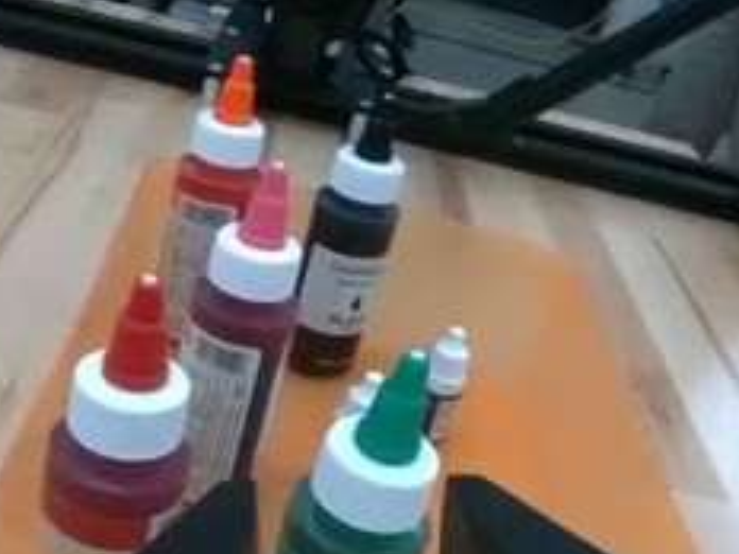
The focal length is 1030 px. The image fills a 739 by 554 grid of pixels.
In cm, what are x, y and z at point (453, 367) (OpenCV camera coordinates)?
(3.2, 3.6, 40.6)

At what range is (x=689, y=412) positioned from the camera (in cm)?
51.0

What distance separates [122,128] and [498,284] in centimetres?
29.4

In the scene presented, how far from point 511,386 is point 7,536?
291 mm

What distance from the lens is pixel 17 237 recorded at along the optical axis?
484mm

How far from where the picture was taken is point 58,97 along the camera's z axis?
0.665 m

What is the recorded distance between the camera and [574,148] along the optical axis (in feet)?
2.652

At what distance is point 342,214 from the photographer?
410mm

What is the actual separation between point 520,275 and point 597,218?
27.8 cm

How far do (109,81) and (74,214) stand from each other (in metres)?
0.231

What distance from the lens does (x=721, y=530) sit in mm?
426

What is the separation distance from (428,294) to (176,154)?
234 mm

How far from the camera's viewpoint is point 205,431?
327 millimetres

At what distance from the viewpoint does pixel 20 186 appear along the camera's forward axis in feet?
1.753

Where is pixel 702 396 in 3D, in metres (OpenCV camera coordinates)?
(0.163, 0.060, 0.528)

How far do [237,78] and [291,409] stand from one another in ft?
0.434

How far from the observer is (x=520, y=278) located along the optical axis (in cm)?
47.0

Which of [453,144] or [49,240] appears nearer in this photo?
[49,240]

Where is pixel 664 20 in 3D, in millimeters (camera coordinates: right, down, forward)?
(195, -171, 730)
